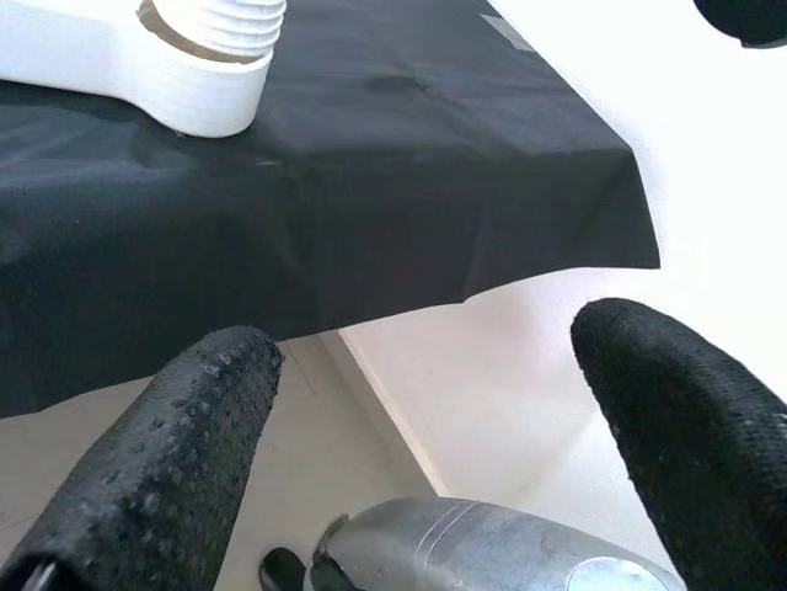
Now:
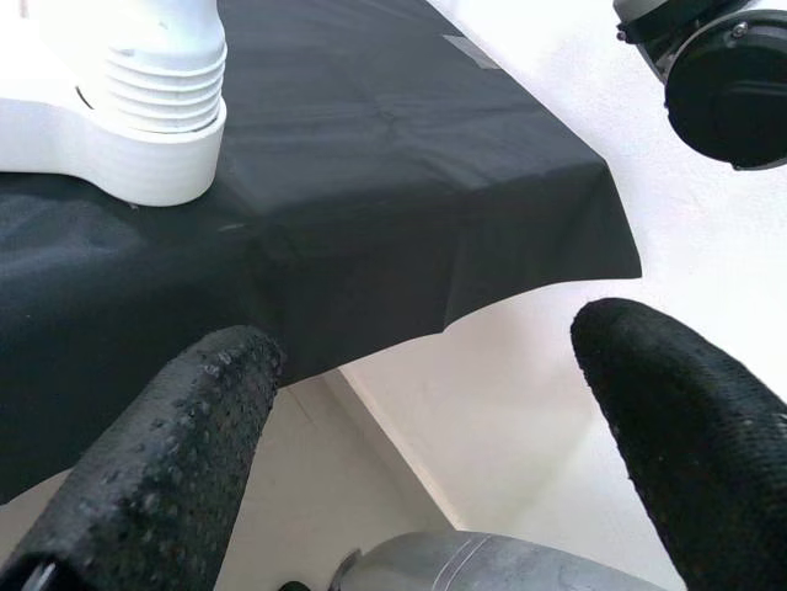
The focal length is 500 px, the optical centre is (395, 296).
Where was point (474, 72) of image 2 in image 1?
[508, 53]
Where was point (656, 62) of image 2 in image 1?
moved
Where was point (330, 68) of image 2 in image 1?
[369, 33]
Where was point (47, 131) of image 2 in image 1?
[105, 49]
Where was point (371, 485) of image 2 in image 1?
[369, 460]
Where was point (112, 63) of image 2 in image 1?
out of view
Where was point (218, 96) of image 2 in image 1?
[269, 30]
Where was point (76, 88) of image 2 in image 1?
[137, 7]
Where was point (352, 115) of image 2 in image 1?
[388, 78]
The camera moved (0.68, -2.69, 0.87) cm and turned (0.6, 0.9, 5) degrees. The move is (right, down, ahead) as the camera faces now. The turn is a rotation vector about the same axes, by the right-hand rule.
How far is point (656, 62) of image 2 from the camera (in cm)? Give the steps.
Same point in image 1: it moved, so can't triangulate
Depth ≈ 23.5 cm
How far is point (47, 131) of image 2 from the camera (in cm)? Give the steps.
Same point in image 1: (105, 49)
Lens distortion: small
Without the rotation = (105, 49) rotated by (-0.6, -0.9, -5) degrees = (75, 80)
Disparity in y = 80 - 131 = -51 px
Pixels from centre = 80 - 296 = -216 px
Depth = (focal length × move down - pixels from centre × move ahead) / disparity = (500 × (-2.69) - (-216) × 0.87) / (-51) = (-1345 - (-187.92)) / (-51) = -1157.08 / (-51) = 22.7 cm
